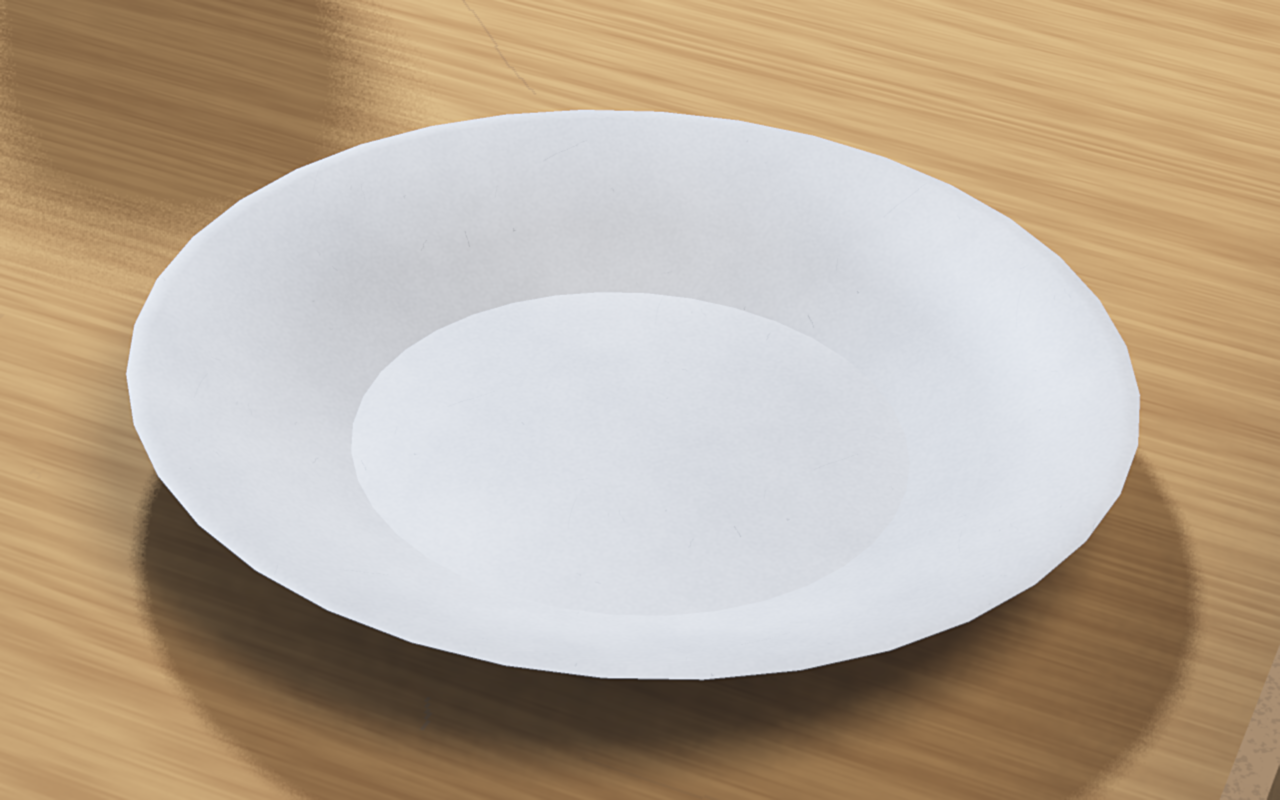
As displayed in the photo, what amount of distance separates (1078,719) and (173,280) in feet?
0.55

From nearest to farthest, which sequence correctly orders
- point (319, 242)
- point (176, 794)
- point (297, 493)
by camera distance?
point (176, 794), point (297, 493), point (319, 242)

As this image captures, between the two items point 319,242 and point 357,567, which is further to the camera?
point 319,242

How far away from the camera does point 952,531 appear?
1.756 feet

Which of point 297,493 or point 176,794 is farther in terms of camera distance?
point 297,493

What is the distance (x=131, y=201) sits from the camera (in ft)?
2.05

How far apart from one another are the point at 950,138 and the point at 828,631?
180 mm

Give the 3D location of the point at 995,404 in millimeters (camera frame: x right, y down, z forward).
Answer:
(59, 1, 563)

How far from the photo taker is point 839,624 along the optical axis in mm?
507

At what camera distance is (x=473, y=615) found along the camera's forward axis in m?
0.51

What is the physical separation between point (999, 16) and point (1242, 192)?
0.260 ft

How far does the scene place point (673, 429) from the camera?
56.5 cm

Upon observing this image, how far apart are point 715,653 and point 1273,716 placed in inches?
4.57

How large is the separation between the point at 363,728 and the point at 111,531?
0.209 feet

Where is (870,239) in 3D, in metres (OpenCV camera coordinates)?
(0.041, -0.028, 0.599)

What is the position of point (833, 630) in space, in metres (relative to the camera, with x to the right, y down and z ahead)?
(0.029, 0.034, 0.503)

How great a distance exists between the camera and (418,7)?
2.273 ft

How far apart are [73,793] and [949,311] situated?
18.1cm

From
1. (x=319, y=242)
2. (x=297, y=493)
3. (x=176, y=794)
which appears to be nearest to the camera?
(x=176, y=794)

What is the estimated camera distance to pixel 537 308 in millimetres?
594

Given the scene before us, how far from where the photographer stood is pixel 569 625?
0.51m

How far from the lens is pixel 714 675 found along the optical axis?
0.49 meters
